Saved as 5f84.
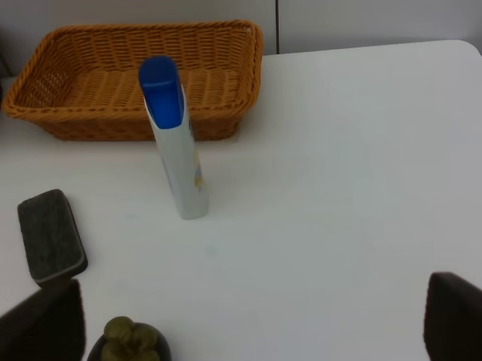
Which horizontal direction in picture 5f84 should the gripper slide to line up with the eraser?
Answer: left
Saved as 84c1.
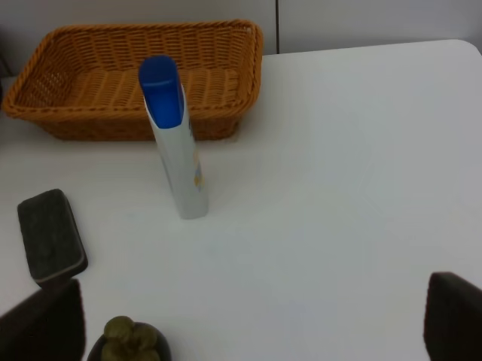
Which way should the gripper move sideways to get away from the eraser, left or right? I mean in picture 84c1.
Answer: right
